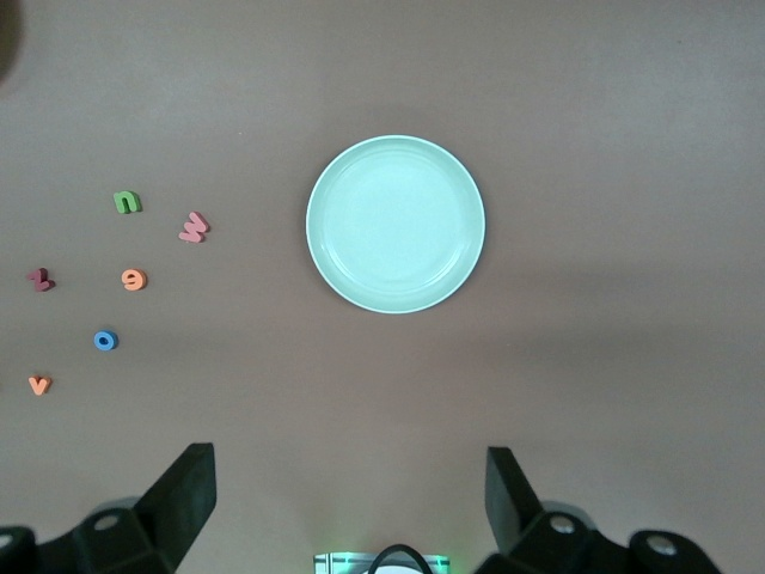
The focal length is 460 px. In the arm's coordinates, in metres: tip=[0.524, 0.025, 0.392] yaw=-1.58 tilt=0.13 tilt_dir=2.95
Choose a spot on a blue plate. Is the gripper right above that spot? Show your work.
Blue plate: at (395, 220)
Where the gripper would land: (380, 260)
Gap right in the picture ≈ 0.018 m
Gap up in the picture ≈ 0.046 m
Picture right, in the arm's axes = (cos(yaw), sin(yaw)) = (cos(-1.58), sin(-1.58)) = (-0.009, -1.000)
Picture up, in the arm's axes = (-sin(yaw), cos(yaw)) = (1.000, -0.009)
Move = gap right × picture right + gap up × picture up = 0.018 × (-0.009, -1.000) + 0.046 × (1.000, -0.009) = (0.046, -0.018) m
Goal = tip + move = (0.524, 0.025) + (0.046, -0.018) = (0.570, 0.007) m
Length of the move = √(0.046² + (-0.018)²) = 0.049 m
Lined up (within 0.02 m)? 0.049 ≥ 0.02, so no
